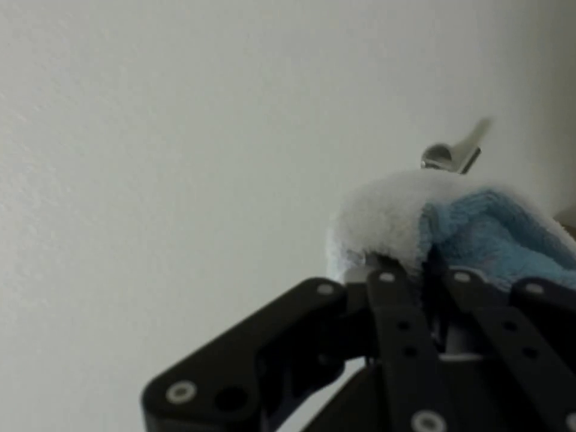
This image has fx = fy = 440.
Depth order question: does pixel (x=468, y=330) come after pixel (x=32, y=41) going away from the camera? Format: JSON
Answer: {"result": false}
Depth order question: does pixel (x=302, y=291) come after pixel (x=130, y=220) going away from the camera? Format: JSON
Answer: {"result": false}
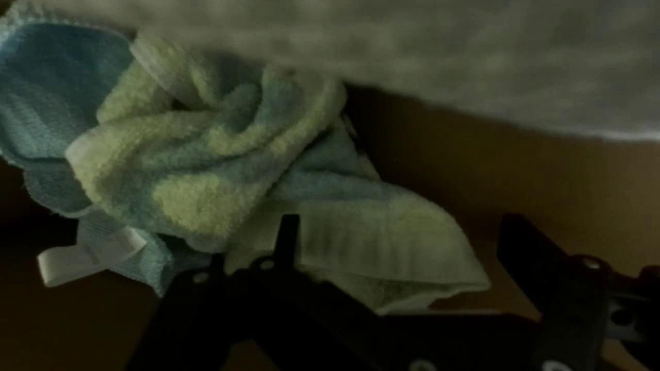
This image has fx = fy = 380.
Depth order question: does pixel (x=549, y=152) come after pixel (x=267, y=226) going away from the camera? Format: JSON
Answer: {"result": false}
